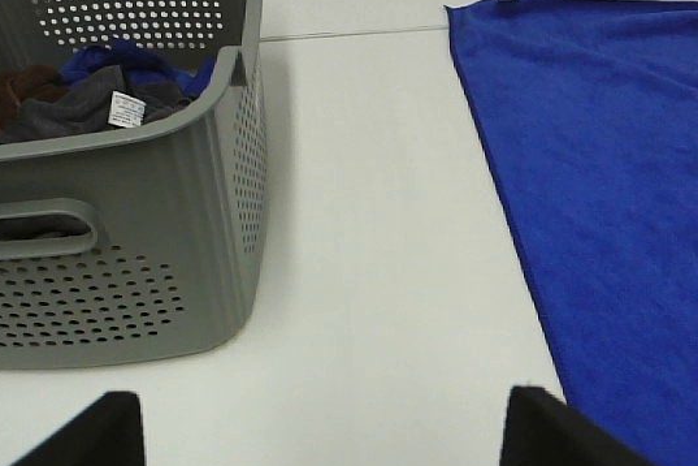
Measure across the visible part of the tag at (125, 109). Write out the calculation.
True size ≈ 2.5 cm
Edge pixels: (110, 107), (143, 113)
Size in the image = √((143 - 110)² + (113 - 107)²) = 34 px
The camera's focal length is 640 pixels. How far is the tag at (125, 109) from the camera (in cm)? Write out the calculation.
Distance from the camera = focal length · true size / size in the image = 640 · 2.5 / 34 = 47.1 cm
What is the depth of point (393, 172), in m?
0.545
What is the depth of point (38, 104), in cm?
49.5
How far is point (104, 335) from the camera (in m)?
0.392
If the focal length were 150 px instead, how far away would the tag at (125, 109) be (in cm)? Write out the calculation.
Distance from the camera = focal length · true size / size in the image = 150 · 2.5 / 34 = 11.0 cm
